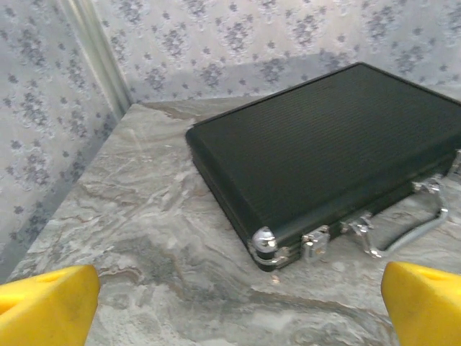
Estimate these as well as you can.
From the tips of the fingers, how far forward along the approach axis is the black case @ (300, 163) in m? Format: JSON -> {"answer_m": 0.194}
What side-to-side motion aligns the claw with the black case in m? Format: JSON Use signs: + is right. -> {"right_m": 0.063}
